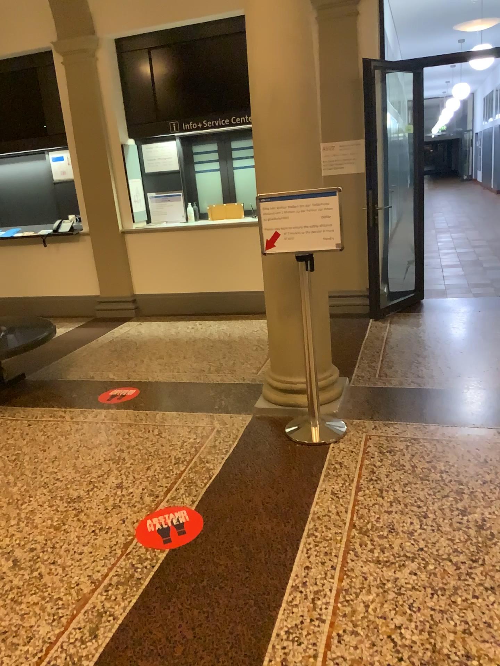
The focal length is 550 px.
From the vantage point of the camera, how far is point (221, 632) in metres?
1.85

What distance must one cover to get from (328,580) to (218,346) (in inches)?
118

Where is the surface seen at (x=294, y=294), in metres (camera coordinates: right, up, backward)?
(0.27, 0.19, -3.27)

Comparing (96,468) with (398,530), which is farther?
(96,468)

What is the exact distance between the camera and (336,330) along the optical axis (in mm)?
4949

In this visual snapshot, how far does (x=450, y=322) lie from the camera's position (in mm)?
4930

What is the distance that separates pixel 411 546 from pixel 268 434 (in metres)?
1.19

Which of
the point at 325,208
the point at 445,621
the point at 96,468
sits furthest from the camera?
the point at 96,468

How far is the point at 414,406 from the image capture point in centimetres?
340

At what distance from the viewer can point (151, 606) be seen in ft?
6.54

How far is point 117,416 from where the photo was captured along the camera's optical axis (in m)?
3.67

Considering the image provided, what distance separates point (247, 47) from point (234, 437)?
86.0 inches

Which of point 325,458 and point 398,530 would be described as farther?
point 325,458

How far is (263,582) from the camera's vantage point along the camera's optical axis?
6.71 ft

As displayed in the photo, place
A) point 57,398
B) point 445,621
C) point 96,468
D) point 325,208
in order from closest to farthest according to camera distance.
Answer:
1. point 445,621
2. point 325,208
3. point 96,468
4. point 57,398

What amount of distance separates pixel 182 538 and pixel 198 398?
1568 mm

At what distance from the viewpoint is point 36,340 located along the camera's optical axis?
4.16 metres

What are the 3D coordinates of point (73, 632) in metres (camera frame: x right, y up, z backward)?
(-0.61, -1.06, -1.91)

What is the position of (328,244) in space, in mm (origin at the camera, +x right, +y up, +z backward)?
(408, 418, -2850)

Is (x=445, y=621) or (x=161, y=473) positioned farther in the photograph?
(x=161, y=473)

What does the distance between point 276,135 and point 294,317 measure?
1043mm

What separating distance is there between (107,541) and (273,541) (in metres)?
0.72

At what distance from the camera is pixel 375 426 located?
3.18m
